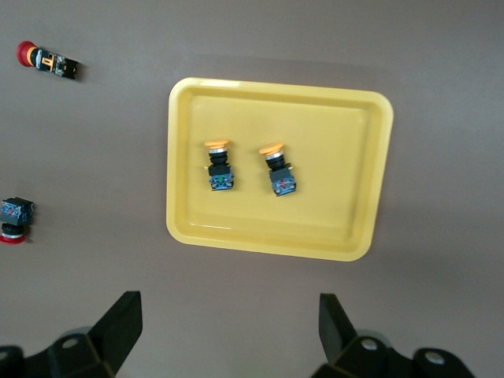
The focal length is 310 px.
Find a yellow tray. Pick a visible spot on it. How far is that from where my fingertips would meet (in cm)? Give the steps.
Where the fingertips would meet: pixel (233, 301), depth ≈ 16.4 cm
Yellow tray: pixel (333, 130), depth ≈ 47.9 cm
Forward = object depth - fingertip depth = 47.9 - 16.4 = 31.5 cm
Right of the fingertips ≈ 13.6 cm
Down from the fingertips ≈ -15.4 cm
Total distance = √(forward² + right² + down²) = √(31.5² + 13.6² + (-15.4)²) = 37.6 cm
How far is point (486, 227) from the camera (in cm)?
49.1
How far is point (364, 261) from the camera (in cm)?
52.0
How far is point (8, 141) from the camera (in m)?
0.526
